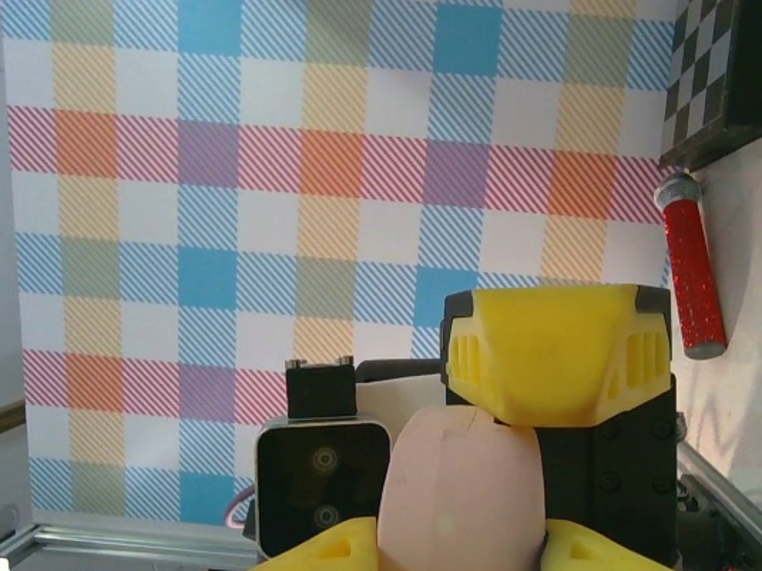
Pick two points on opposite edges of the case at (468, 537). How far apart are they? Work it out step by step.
Actual size ~ 2.5 cm
Opposite edges: (376, 531), (542, 543)
Apparent size = sqrt((542 - 376)**2 + (543 - 531)**2) = 166 px
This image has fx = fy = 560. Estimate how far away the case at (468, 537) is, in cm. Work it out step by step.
Distance = focal length * actual size / apparent size = 560 * 2.5 / 166 = 8.4 cm
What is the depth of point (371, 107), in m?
0.77
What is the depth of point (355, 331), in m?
0.82
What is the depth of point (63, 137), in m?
0.79
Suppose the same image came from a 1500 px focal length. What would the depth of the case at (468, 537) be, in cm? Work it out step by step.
Distance = focal length * actual size / apparent size = 1500 * 2.5 / 166 = 22.6 cm
